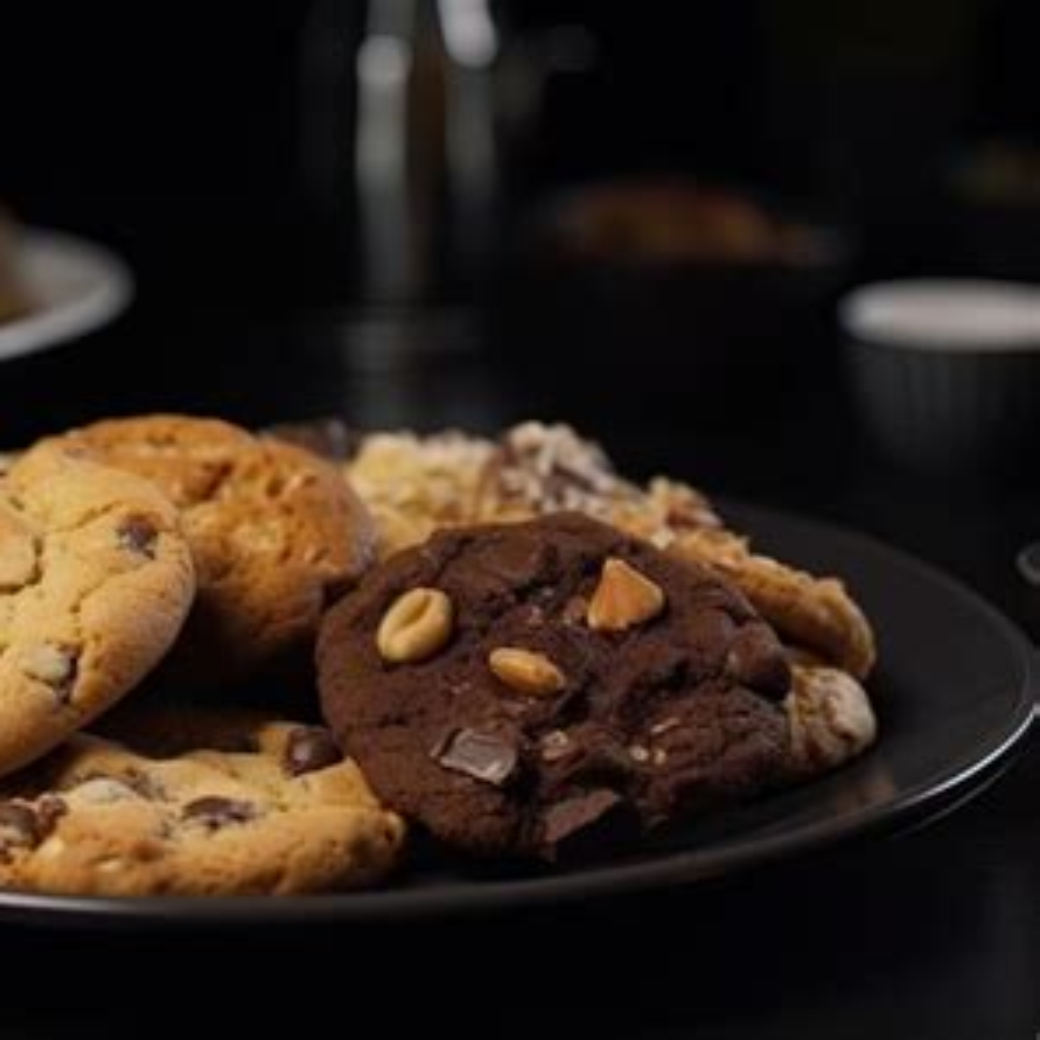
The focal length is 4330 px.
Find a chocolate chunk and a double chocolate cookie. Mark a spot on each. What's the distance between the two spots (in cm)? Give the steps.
Chocolate chunk: pixel (586, 824), depth ≈ 63.3 cm
Double chocolate cookie: pixel (551, 688), depth ≈ 65.2 cm
Difference in the image plane ≈ 2.0 cm
Depth difference = 65.2 − 63.3 = 1.9 cm
Straight-line distance = √(difference in the image plane² + depth difference²) = √(2.0² + 1.9²) = 2.8 cm
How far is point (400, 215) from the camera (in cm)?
118.0
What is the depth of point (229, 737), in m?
0.68
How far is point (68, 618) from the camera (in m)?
0.66
